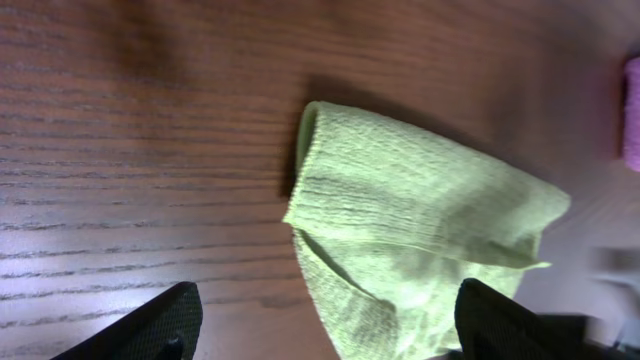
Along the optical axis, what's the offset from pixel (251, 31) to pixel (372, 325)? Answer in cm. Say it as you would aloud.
nine centimetres
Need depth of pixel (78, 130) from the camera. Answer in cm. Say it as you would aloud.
thirteen centimetres
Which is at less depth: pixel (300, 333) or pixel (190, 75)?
pixel (190, 75)
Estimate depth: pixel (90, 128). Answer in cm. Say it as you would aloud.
thirteen centimetres
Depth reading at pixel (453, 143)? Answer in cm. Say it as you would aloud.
twenty-three centimetres
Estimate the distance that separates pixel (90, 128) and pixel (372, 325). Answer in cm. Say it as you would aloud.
twenty-two centimetres
